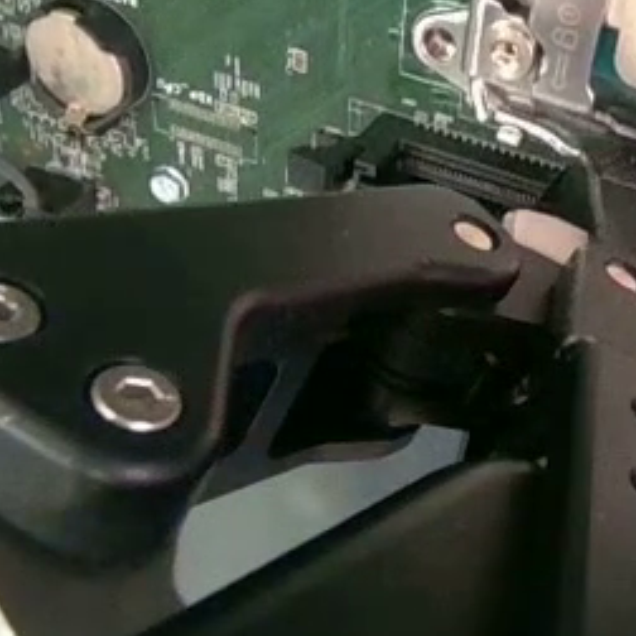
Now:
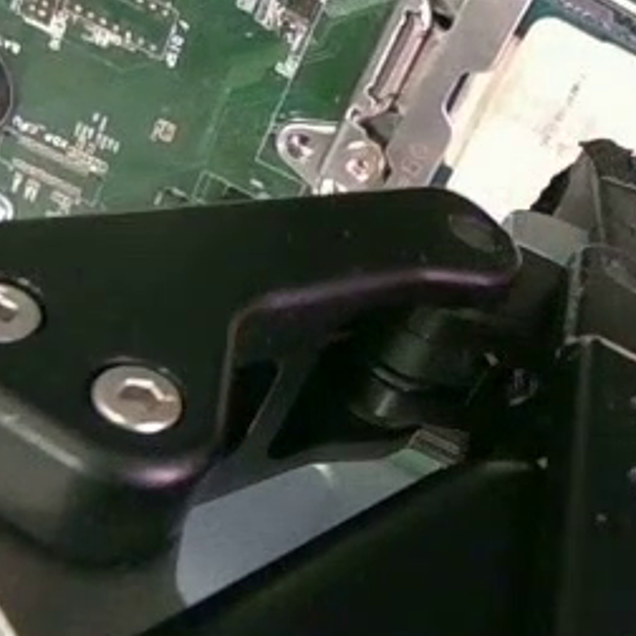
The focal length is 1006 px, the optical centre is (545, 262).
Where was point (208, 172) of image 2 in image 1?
[355, 100]
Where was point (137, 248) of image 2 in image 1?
on the gripper
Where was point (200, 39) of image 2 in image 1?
out of view
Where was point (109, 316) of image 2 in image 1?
on the gripper
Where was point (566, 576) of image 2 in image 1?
on the gripper
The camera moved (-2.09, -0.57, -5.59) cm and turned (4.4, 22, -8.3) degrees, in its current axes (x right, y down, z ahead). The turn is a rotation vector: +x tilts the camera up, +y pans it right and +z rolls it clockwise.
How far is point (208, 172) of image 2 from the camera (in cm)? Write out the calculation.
Same point in image 1: (355, 100)
Lens distortion: small
Without the rotation = (355, 100) rotated by (-4.4, -22, 8.3) degrees = (-68, 99)
Parallax in x = -68 − 208 = -276 px
Pixels from centre = -68 − 545 = -613 px
Depth = (focal length × move right − pixels from centre × move ahead) ÷ parallax = (1006 × (-2.09) − (-613) × (-5.59)) ÷ (-276) = (-2102.54 − 3426.67) ÷ (-276) = -5529.21 ÷ (-276) = 20.0 cm
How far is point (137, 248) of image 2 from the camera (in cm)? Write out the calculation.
Same point in image 1: it moves with the camera, so can't triangulate
Estimated depth ≈ 8.2 cm
